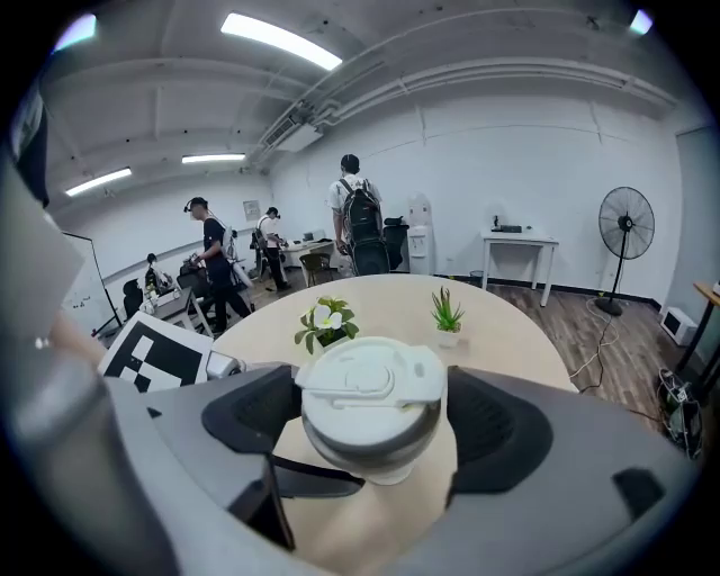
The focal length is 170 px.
[INFO] closest to lens, the white lid at 371,388 or pixel 381,195: The white lid at 371,388.
[INFO] viewer distance to pixel 244,237: 3.67 m.
[INFO] depth reading for pixel 510,279: 1.94 m.
[INFO] pixel 419,137 depth estimate: 1.92 m.
[INFO] depth reading for pixel 456,200: 2.02 m.
[INFO] pixel 293,213 distance to camera: 3.93 m.
[INFO] pixel 253,204 depth estimate: 3.94 m.
